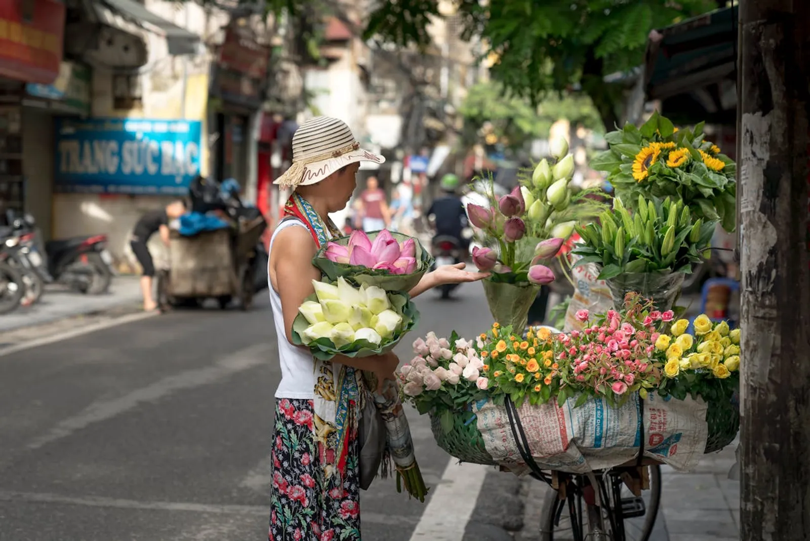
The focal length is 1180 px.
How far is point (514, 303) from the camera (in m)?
3.924
